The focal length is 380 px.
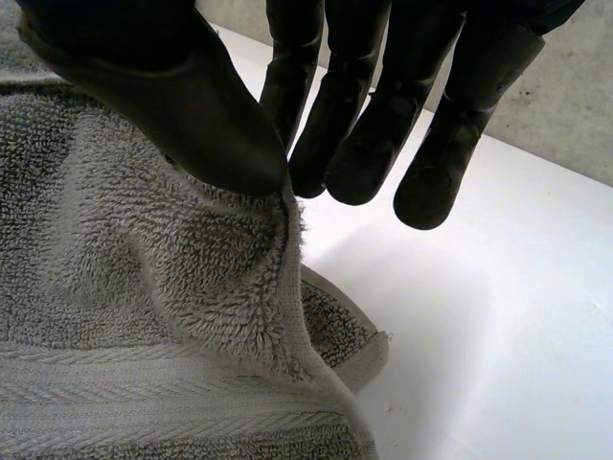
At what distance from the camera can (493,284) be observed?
260 mm

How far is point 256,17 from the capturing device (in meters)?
0.832

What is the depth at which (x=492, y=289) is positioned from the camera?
255mm

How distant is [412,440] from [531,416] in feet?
0.218

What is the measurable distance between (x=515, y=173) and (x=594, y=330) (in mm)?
285

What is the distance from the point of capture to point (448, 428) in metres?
0.167

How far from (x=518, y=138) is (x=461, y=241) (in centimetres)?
39.3

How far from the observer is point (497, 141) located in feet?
1.974

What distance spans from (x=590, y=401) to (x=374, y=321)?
11.7 cm

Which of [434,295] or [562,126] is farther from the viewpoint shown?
[562,126]

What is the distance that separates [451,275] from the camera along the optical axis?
0.850 feet

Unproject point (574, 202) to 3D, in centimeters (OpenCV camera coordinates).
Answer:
(31.8, -2.8, 43.8)

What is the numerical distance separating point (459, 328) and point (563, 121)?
488mm

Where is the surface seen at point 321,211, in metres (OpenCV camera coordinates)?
(0.014, -0.012, 0.292)

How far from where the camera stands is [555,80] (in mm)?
537

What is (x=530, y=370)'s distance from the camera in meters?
0.204

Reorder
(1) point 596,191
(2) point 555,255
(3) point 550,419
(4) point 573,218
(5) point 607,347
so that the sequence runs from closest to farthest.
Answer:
(3) point 550,419 < (5) point 607,347 < (2) point 555,255 < (4) point 573,218 < (1) point 596,191

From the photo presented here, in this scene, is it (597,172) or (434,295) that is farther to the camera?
(597,172)

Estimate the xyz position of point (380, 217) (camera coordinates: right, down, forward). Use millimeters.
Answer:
(62, -8, 302)

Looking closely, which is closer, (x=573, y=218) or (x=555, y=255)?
(x=555, y=255)

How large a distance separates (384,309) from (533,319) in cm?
10.1

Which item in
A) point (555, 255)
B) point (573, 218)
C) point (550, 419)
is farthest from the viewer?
point (573, 218)

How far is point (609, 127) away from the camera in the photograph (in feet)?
1.697
